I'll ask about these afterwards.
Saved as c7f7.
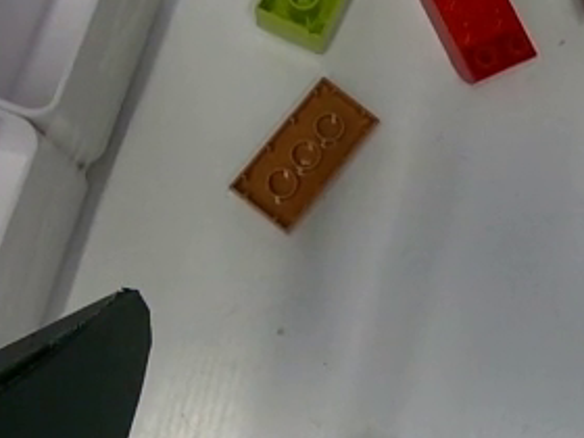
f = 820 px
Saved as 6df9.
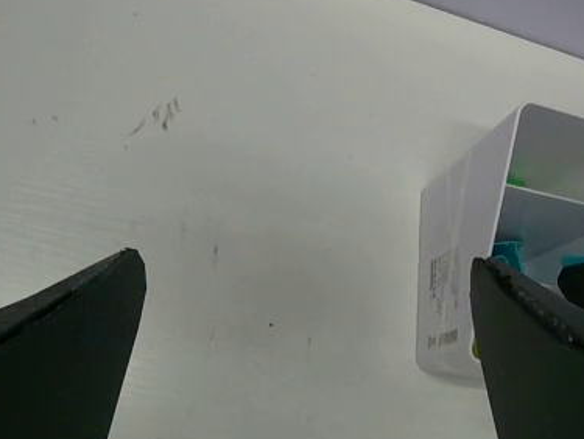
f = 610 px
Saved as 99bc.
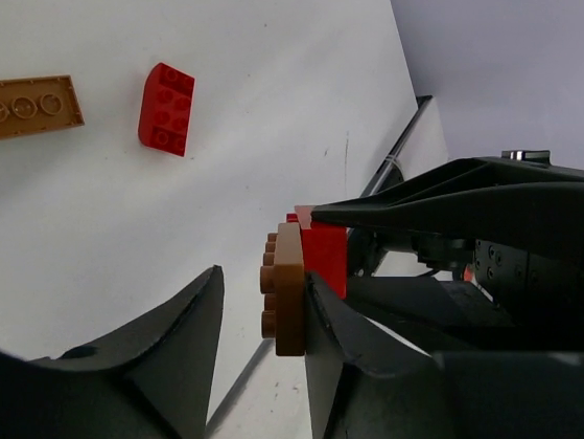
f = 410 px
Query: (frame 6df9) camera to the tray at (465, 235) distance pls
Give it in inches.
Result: The camera is 15 inches from the tray at (465, 235).
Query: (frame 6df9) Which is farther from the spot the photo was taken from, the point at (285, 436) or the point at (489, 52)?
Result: The point at (489, 52) is deeper.
